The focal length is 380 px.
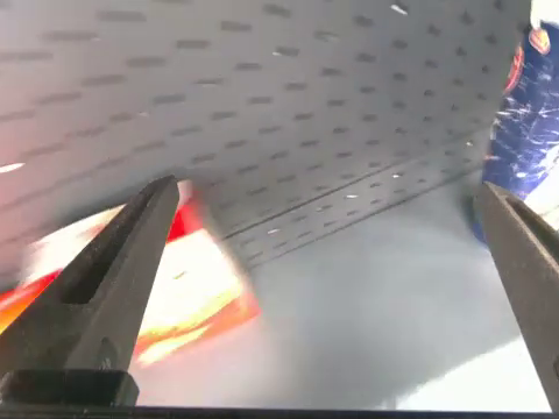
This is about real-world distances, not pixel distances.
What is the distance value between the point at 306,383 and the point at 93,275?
0.770 ft

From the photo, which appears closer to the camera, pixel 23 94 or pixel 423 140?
pixel 23 94

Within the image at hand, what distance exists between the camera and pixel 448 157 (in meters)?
0.343

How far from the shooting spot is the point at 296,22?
217 mm

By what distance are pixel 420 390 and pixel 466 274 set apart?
10.6 centimetres

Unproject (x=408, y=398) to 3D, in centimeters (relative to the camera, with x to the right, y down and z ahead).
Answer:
(9.2, 13.5, 26.4)

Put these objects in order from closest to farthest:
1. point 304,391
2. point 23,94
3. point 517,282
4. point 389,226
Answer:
point 517,282 < point 23,94 < point 304,391 < point 389,226

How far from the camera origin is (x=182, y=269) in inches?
10.01

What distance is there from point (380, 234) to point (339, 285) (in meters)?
0.064

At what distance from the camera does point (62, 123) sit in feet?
0.701

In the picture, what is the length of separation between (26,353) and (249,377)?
0.817ft

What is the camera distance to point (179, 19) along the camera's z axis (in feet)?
0.642

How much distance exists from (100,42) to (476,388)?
31.6cm

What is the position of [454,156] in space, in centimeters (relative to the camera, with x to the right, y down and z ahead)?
(16.2, -4.9, 34.6)

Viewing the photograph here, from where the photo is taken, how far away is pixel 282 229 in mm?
338

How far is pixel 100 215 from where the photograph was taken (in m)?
0.258

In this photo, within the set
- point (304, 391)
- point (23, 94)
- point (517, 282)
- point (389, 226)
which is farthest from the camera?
point (389, 226)

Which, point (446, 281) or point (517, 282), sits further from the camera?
point (446, 281)

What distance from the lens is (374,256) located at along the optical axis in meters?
0.341

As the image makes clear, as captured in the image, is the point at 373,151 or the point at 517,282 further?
the point at 373,151

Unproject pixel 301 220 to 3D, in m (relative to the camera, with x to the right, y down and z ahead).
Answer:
(0.019, 0.010, 0.338)

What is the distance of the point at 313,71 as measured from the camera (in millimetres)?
241

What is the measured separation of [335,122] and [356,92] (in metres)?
0.026
